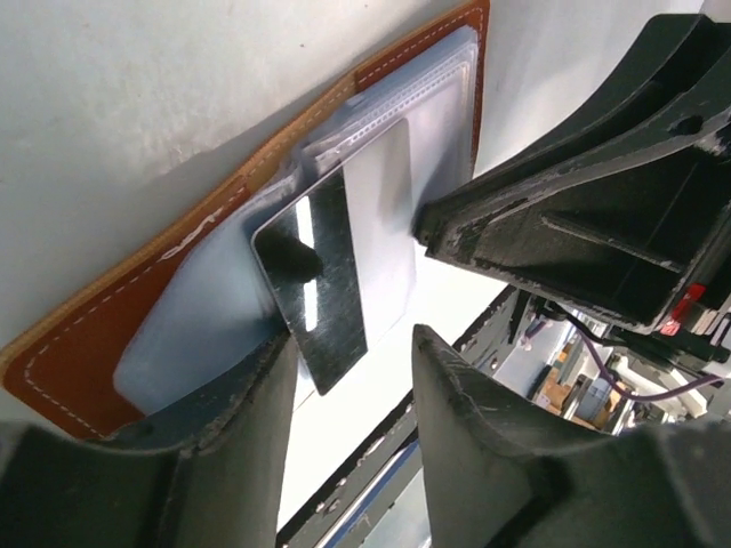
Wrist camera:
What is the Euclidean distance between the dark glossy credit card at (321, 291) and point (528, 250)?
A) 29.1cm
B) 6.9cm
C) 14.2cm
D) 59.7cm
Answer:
B
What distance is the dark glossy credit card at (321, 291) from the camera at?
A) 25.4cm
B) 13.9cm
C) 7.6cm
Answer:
B
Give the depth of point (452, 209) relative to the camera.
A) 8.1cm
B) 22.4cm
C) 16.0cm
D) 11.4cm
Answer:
C
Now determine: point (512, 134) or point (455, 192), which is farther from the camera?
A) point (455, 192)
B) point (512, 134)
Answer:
B
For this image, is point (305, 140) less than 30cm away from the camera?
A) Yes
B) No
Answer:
A
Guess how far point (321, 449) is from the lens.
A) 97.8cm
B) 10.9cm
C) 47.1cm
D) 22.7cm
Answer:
D
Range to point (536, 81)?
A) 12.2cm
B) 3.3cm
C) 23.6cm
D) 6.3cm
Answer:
C
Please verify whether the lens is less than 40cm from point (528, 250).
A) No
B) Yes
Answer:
B
